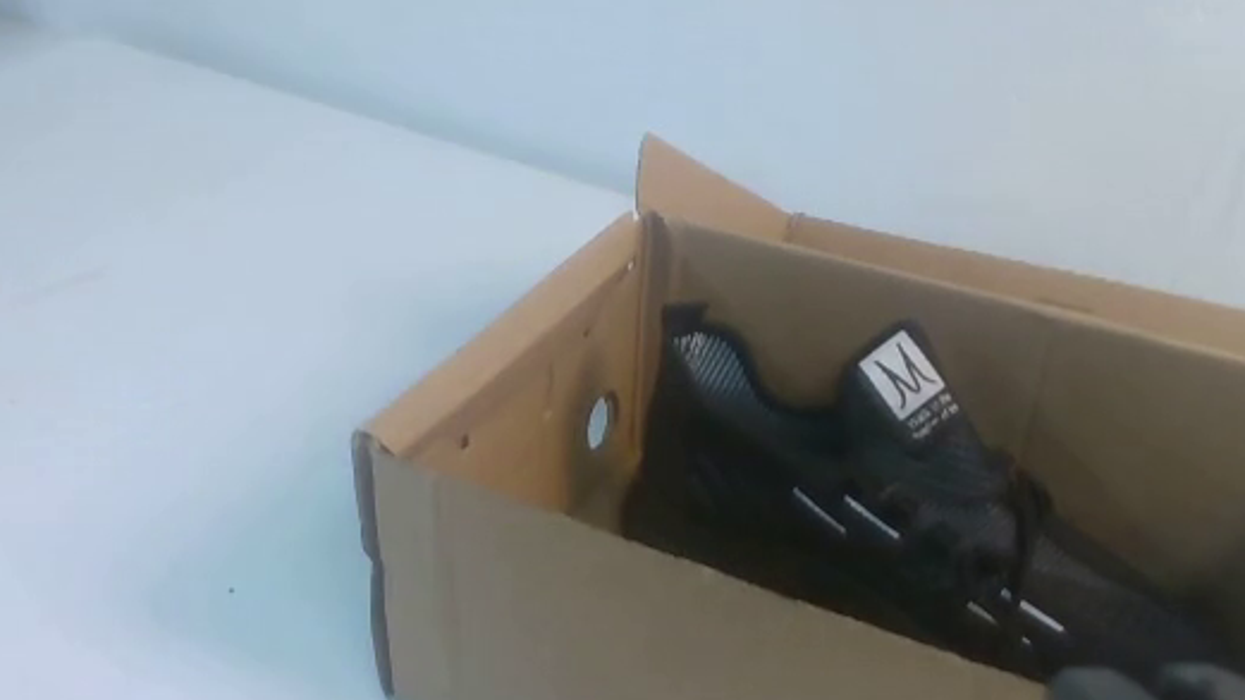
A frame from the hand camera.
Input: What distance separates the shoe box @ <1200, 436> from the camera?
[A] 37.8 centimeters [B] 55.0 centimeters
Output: B
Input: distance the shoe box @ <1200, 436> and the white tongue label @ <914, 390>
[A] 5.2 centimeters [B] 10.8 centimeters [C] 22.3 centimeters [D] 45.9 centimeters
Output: B
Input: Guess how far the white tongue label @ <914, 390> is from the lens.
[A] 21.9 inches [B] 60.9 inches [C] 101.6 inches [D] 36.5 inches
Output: A
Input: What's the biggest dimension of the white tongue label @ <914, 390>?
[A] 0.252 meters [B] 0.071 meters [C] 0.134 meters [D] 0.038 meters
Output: D
